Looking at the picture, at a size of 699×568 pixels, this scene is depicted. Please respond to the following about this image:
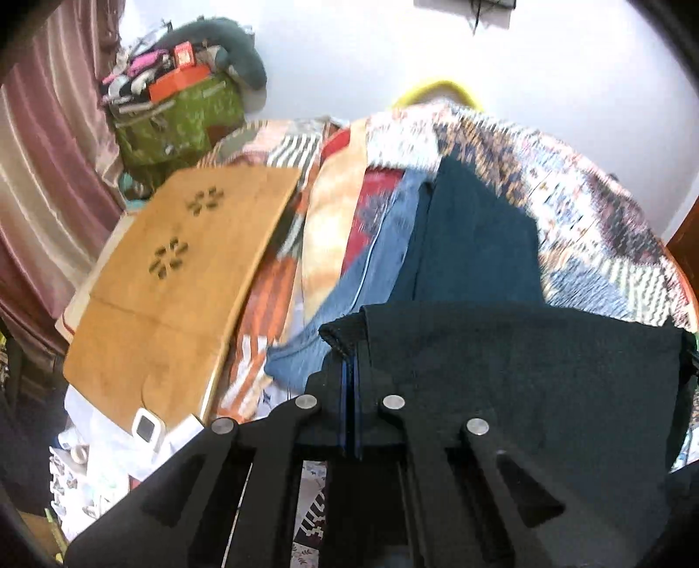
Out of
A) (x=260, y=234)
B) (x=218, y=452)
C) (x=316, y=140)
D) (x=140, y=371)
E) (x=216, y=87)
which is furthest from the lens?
(x=216, y=87)

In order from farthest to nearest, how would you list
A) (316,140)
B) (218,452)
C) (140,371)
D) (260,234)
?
(316,140) > (260,234) > (140,371) > (218,452)

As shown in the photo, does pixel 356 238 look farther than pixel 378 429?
Yes

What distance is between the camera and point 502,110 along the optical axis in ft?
3.086

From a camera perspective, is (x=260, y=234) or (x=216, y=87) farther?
(x=216, y=87)

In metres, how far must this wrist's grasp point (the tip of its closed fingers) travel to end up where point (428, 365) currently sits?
0.063

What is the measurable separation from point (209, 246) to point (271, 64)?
1163 millimetres

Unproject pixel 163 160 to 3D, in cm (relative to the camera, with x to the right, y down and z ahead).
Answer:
(-89.4, -57.6, 94.9)

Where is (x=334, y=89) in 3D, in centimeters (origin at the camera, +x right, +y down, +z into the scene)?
(-7.8, -91.6, 103.9)

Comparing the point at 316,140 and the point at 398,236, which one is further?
the point at 316,140

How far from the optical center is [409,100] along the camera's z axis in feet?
3.309

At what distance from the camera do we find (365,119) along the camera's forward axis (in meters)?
0.486

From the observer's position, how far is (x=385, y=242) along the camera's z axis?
28.0cm

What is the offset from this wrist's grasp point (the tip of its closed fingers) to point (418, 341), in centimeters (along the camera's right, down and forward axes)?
(4.4, 0.4, 4.0)

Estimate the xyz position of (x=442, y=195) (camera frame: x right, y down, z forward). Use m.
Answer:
(0.102, -0.096, 0.277)

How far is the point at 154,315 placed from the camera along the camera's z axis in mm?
298

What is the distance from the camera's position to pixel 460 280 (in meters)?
0.258

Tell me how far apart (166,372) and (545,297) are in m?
0.487

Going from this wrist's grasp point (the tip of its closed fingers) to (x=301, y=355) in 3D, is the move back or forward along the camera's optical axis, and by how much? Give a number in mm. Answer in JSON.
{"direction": "forward", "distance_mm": 102}

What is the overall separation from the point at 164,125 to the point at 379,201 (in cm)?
108.7

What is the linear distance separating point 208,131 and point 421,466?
97.0 centimetres

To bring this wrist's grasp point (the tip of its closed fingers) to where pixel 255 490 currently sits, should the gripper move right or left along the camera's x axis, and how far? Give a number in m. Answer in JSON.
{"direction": "left", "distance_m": 0.021}

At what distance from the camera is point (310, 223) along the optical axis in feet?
1.264

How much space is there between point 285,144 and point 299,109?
0.791m

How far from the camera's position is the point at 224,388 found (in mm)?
288

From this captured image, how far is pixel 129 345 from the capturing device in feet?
0.888

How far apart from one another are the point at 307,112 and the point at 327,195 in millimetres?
1070
